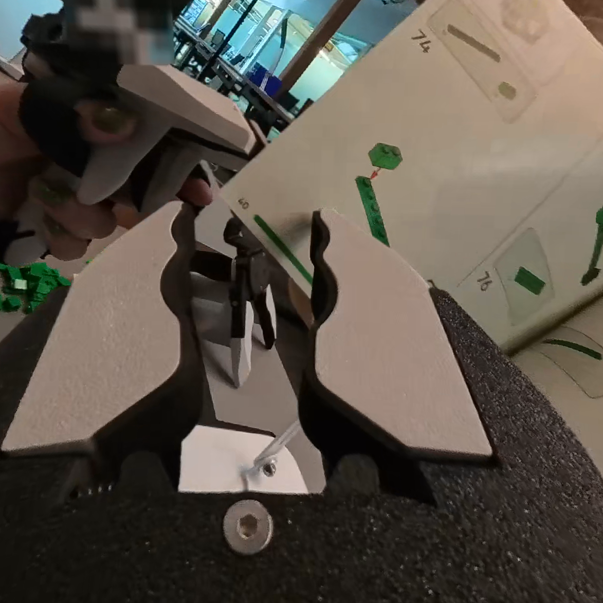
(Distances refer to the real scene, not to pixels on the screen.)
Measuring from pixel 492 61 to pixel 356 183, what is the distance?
7.4 cm

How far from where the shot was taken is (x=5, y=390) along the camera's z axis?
6.6 centimetres

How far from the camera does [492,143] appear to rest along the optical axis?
169 millimetres

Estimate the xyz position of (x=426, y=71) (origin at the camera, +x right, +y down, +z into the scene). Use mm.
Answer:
(47, -89, 153)

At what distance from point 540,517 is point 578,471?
11 millimetres

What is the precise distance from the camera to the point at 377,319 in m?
0.088

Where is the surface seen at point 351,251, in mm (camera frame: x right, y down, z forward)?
(12, -14, 106)

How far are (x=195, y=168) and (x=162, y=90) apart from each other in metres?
0.046

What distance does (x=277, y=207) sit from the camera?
0.486 ft

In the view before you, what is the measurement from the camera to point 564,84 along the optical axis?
17.1 centimetres

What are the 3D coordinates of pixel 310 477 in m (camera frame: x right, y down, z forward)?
(0.004, 0.168, 0.452)

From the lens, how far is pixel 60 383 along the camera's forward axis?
0.069m

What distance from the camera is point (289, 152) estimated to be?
14.4 cm

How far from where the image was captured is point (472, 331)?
0.290 feet

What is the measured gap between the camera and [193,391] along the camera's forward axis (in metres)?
0.077
